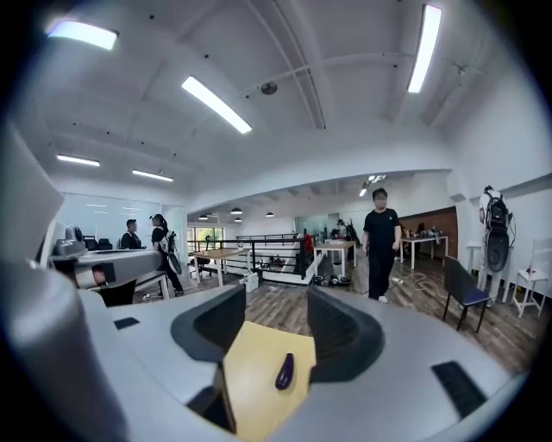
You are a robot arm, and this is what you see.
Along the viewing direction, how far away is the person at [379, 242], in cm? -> 163.0 cm
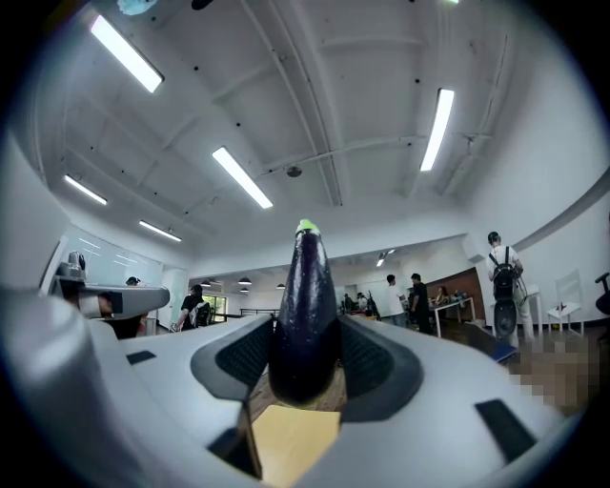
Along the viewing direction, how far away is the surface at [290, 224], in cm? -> 387.9 cm
